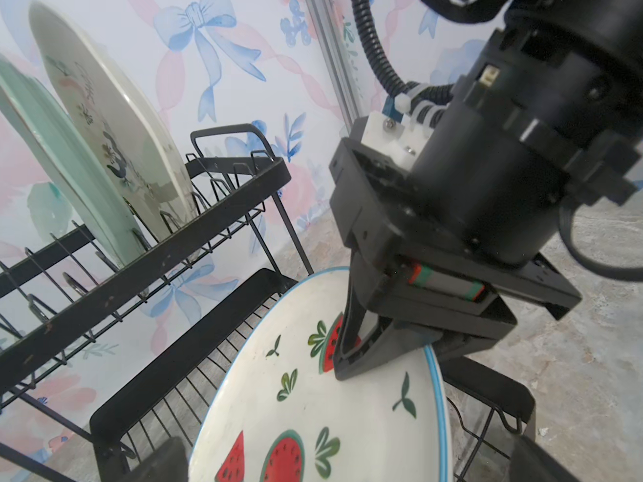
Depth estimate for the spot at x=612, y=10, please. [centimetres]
7.7 centimeters.

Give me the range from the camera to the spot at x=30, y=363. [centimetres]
19.3 centimeters.

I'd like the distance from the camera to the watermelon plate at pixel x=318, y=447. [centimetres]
16.4 centimeters.

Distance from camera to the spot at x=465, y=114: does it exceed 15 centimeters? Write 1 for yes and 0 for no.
0

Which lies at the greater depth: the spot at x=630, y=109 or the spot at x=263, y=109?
The spot at x=263, y=109.

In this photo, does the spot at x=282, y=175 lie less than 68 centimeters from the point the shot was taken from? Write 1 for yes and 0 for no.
1

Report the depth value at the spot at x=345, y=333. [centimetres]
16.7 centimeters.

